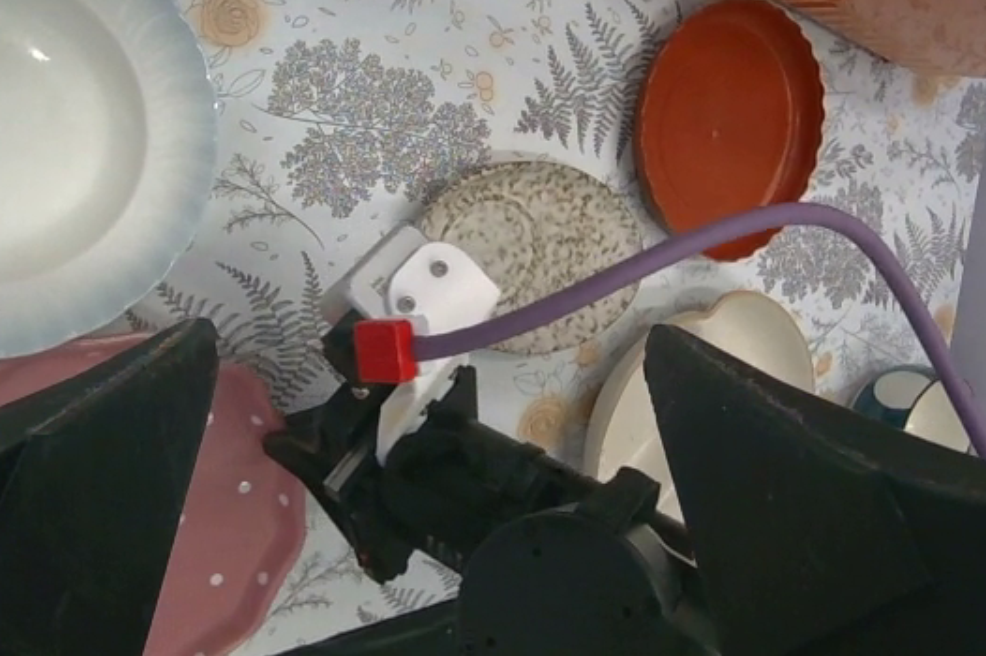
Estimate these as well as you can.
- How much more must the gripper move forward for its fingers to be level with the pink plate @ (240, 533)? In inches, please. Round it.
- 2 inches
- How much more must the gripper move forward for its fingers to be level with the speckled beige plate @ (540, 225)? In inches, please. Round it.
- 8 inches
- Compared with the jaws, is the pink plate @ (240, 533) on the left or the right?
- left
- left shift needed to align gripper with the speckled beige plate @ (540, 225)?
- no
